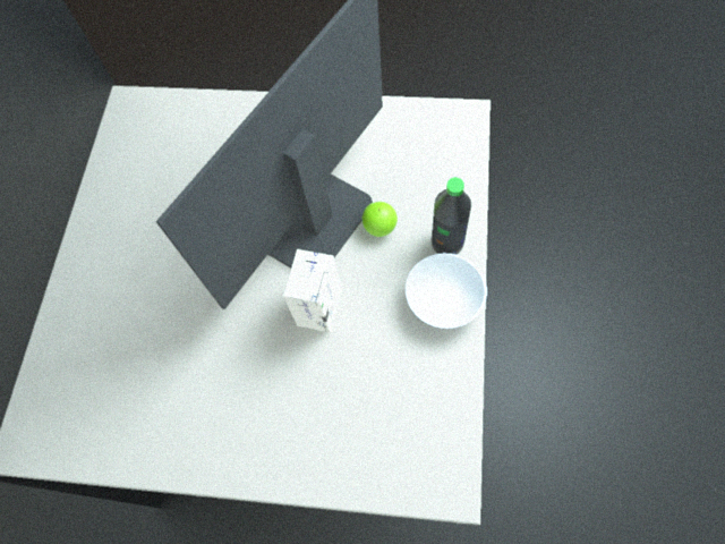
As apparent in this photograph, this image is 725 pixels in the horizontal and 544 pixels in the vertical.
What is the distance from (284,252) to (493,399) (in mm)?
1033

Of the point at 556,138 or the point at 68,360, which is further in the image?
the point at 556,138

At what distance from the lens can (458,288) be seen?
1.188 meters

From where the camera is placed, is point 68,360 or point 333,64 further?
point 68,360

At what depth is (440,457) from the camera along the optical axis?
106.9 cm

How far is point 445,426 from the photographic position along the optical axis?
108.9cm

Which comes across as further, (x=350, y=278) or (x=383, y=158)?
(x=383, y=158)

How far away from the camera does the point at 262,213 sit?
1054 millimetres

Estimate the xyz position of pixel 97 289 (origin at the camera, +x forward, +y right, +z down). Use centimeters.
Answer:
(124.1, -52.7, 3.5)

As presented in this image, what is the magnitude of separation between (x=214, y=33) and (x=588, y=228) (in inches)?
68.90

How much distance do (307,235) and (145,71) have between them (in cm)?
176.7

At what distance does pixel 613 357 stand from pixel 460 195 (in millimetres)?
1217

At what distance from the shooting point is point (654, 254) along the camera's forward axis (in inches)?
84.33

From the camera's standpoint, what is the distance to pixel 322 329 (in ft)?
3.818

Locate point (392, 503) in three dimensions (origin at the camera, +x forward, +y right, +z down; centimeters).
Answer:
(104.3, 5.0, 38.8)

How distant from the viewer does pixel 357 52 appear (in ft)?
3.474

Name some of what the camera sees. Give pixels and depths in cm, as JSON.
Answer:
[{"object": "box", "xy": [313, 290], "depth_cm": 104.2}, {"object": "bowl", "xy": [445, 290], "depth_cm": 118.8}, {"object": "monitor", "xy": [286, 163], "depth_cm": 103.8}, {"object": "bottle", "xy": [451, 218], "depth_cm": 108.3}]

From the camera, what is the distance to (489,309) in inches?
82.59
